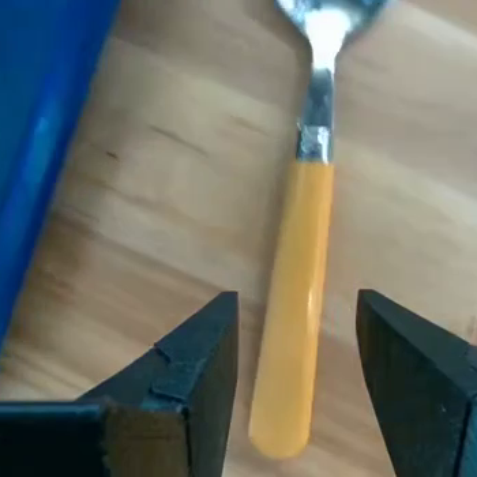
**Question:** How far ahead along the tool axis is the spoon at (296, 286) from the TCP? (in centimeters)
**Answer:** 2.6 cm

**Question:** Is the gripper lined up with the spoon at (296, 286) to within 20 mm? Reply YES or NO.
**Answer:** YES

